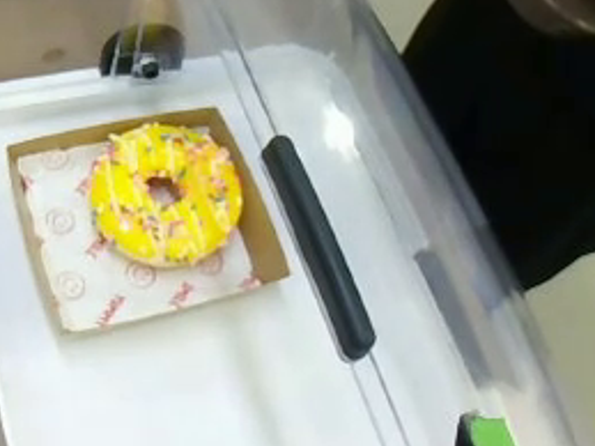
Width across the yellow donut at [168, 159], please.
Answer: ~0.092 m
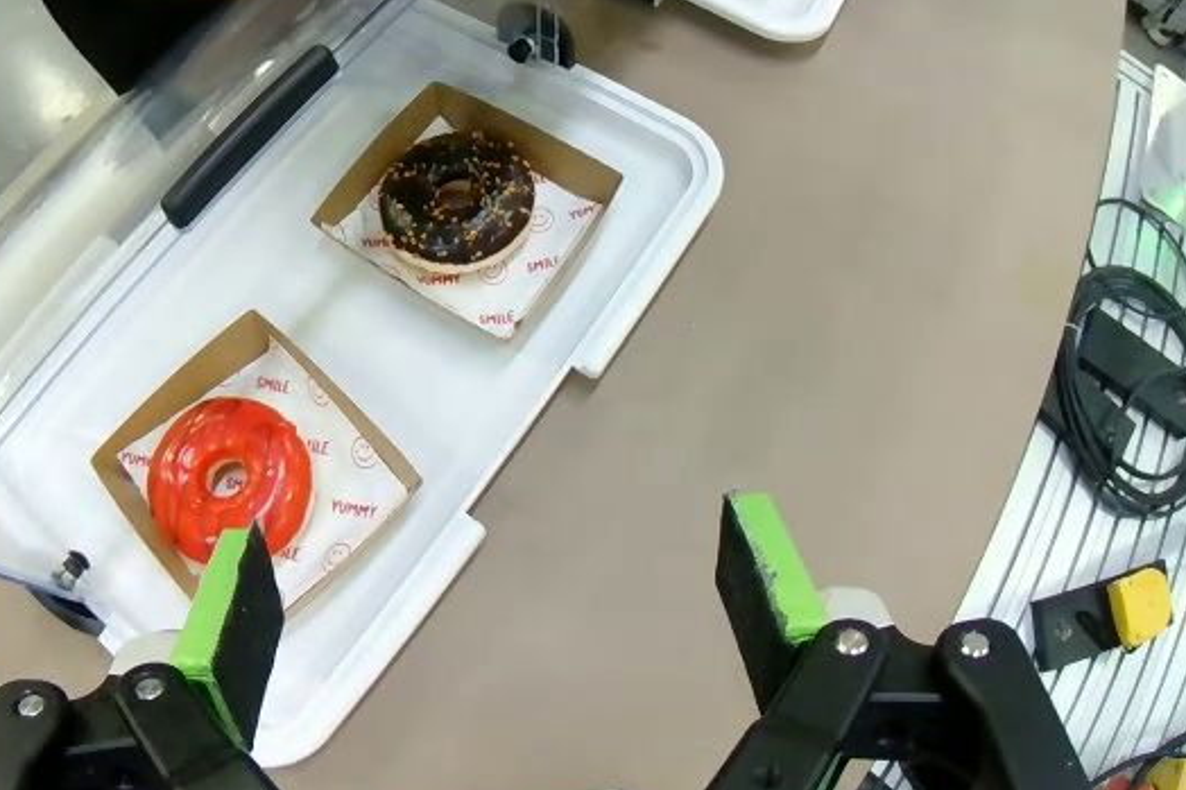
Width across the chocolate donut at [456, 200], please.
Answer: ~0.091 m
